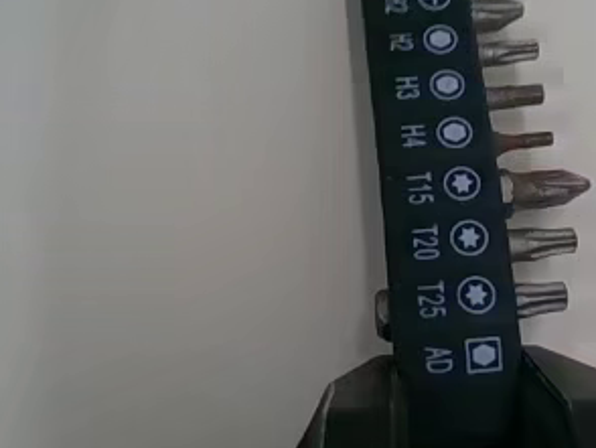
| black bit strip pixel | (436, 128) |
